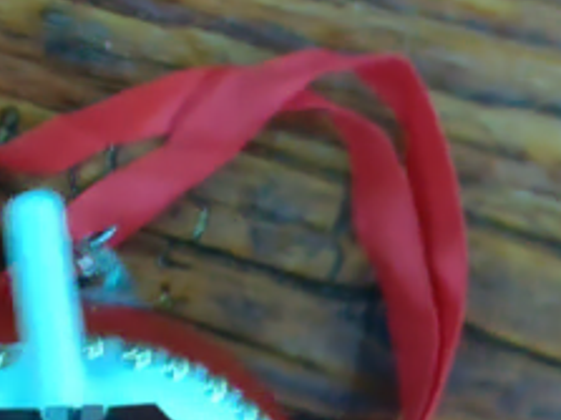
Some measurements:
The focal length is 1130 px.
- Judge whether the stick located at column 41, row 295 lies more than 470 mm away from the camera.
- nope
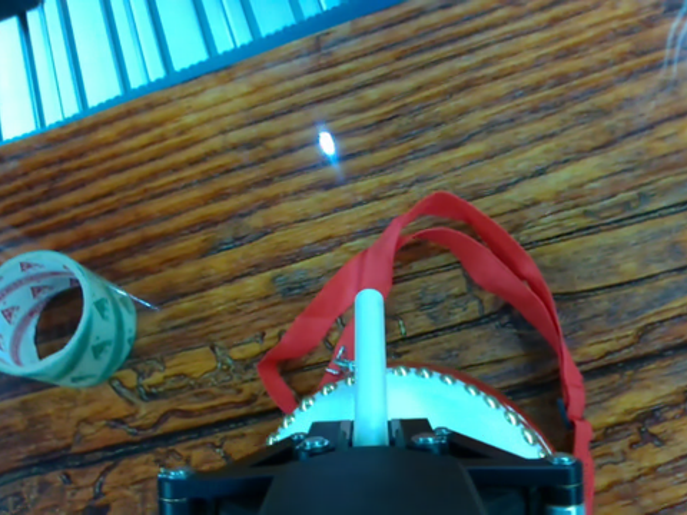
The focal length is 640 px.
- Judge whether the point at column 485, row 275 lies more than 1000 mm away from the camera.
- nope
